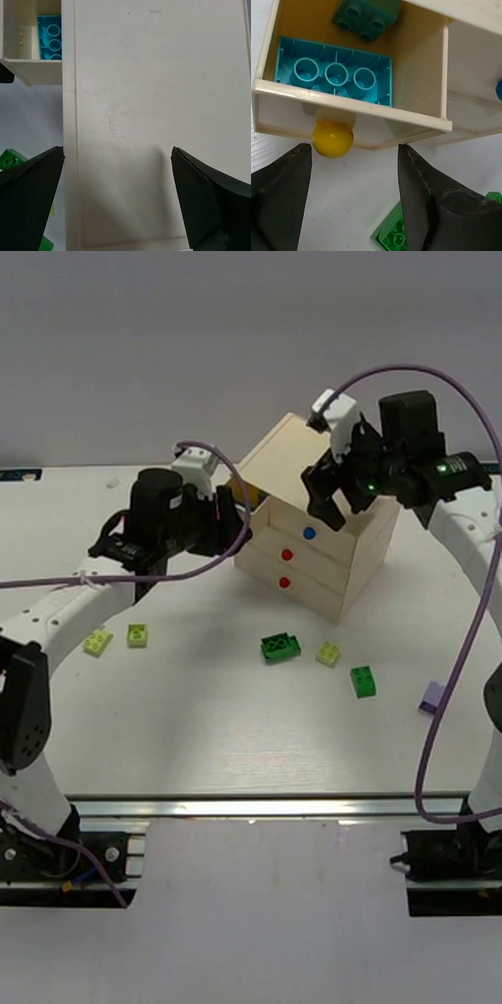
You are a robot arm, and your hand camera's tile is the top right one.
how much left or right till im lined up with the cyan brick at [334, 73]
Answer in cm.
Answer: 1.1 to the left
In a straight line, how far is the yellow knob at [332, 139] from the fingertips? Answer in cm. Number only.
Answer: 2.1
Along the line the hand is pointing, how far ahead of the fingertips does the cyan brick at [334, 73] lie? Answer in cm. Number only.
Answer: 3.5
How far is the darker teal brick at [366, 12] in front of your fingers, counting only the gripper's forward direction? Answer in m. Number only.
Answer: 0.064
